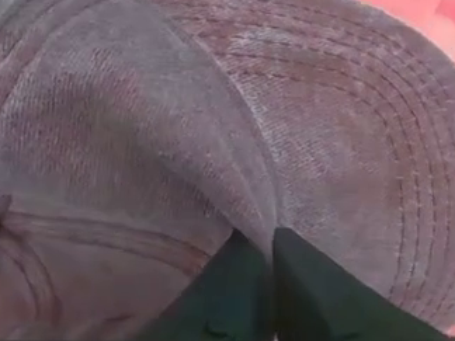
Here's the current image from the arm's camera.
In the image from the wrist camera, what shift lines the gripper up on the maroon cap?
It needs 25 mm to the left and 34 mm up.

